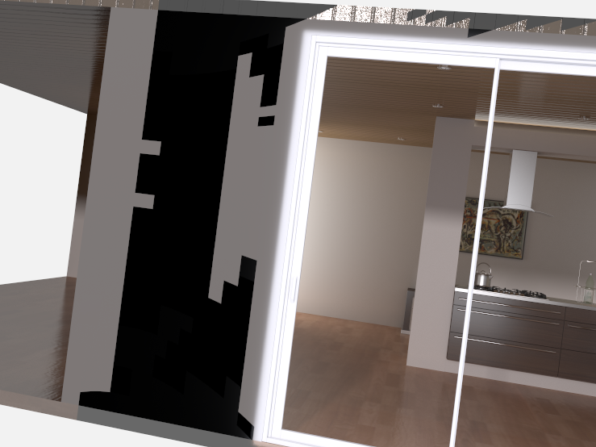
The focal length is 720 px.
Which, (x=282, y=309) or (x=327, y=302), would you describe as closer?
(x=282, y=309)

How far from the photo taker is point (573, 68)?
4.34 metres

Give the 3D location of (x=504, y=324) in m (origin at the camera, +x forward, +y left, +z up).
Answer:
(7.59, -2.13, -1.05)

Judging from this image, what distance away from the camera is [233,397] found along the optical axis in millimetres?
4591

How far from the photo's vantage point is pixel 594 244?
1033 cm

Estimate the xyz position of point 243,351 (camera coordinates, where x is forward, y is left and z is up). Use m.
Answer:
(4.58, 0.35, -0.82)

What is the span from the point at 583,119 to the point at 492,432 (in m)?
3.18

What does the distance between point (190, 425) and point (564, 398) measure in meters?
4.19

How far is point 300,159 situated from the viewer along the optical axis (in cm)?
454

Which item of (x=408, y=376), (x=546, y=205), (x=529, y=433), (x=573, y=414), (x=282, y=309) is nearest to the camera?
(x=282, y=309)

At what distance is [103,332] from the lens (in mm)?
4740

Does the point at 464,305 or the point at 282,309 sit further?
the point at 464,305

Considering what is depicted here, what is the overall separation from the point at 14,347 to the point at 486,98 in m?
4.73

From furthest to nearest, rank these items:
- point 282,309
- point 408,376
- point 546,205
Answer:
point 546,205, point 408,376, point 282,309

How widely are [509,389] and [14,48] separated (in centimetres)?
586

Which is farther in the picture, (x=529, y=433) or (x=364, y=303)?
(x=364, y=303)

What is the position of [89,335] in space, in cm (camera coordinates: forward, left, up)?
(476, 140, -75)

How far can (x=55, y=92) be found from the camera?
30.8ft

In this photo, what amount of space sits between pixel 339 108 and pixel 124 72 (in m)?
3.67

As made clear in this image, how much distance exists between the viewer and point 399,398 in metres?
6.26

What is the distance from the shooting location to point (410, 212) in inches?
423

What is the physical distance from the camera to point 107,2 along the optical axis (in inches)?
188

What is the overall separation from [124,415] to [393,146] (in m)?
7.03
